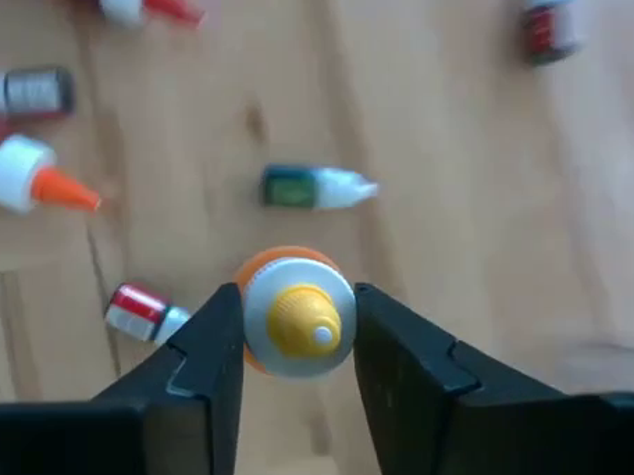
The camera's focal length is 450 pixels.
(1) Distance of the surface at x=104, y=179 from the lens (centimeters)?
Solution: 19.3
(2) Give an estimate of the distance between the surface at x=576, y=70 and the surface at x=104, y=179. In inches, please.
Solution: 9.3
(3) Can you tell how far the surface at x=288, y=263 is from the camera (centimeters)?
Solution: 10.0
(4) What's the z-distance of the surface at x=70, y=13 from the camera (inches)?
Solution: 7.7
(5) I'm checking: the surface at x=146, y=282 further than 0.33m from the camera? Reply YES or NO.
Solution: NO
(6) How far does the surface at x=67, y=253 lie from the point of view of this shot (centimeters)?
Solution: 18.8
